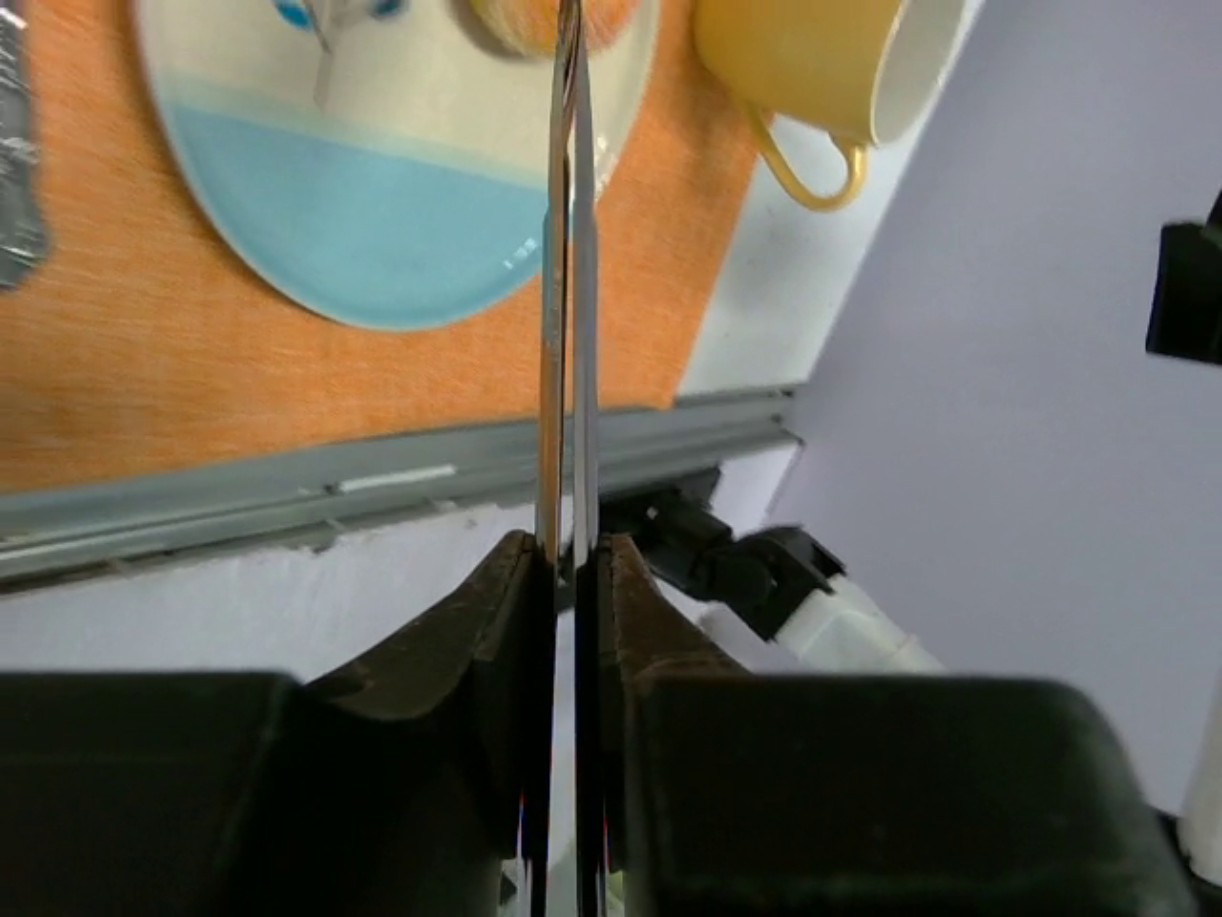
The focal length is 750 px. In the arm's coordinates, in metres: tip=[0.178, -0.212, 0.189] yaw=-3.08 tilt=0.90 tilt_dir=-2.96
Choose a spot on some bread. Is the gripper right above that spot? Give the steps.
Bread: at (527, 33)
Where the gripper would land: (158, 279)
Error right in the image ≈ 0.143 m
Error up in the image ≈ 0.039 m
Image right, in the arm's axes = (cos(yaw), sin(yaw)) = (cos(-3.08), sin(-3.08)) = (-0.998, -0.062)
Image up, in the arm's axes = (-sin(yaw), cos(yaw)) = (0.062, -0.998)
Move = error right * image right + error up * image up = 0.143 * (-0.998, -0.062) + 0.039 * (0.062, -0.998) = (-0.140, -0.048) m
New position = tip + move = (0.178, -0.212) + (-0.140, -0.048) = (0.038, -0.260) m
Distance to move = sqrt((-0.140)^2 + (-0.048)^2) = 0.148 m
Lined up (within 0.02 m)? 0.148 >= 0.02, so no
